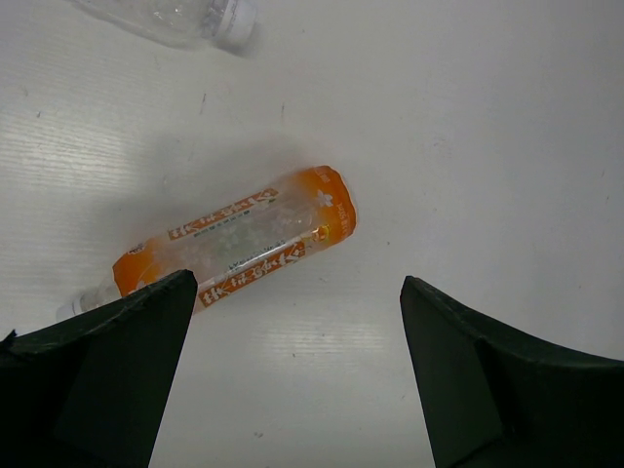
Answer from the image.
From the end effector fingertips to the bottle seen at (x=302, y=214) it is 5 in.
